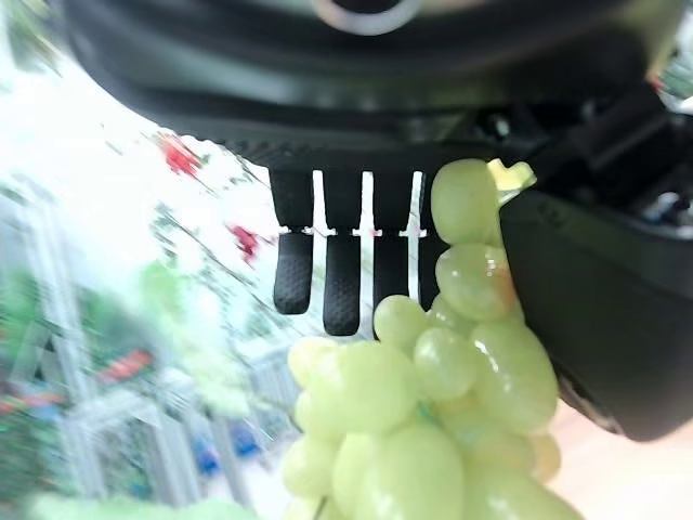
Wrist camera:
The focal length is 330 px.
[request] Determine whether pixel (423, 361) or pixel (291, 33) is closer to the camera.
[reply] Looks like pixel (291, 33).
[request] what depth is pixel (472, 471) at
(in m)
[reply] The depth is 0.072 metres.
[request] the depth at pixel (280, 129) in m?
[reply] It's roughly 0.060 metres from the lens.
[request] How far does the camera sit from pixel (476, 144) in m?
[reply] 0.070 metres or so.
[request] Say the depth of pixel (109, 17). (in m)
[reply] Maybe 0.043 metres.
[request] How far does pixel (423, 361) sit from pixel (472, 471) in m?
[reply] I get 0.025 metres.
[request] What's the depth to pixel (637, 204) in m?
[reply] The camera is 0.056 metres from pixel (637, 204).
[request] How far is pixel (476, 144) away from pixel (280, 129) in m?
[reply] About 0.041 metres, straight-line.
